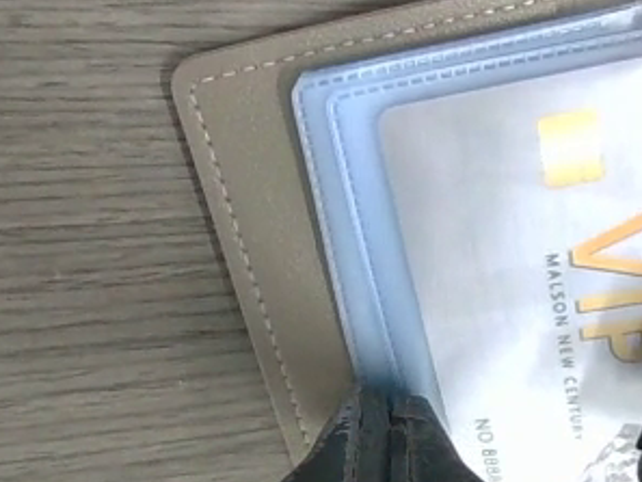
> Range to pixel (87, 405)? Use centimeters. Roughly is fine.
About 14 centimeters.
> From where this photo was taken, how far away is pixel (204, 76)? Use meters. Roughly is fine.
About 0.13 meters.
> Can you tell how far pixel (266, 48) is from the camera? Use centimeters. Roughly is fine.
About 13 centimeters.
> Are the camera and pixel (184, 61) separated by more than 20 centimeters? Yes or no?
No.
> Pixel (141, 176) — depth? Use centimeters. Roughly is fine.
About 13 centimeters.
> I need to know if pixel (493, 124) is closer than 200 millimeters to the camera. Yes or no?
Yes.
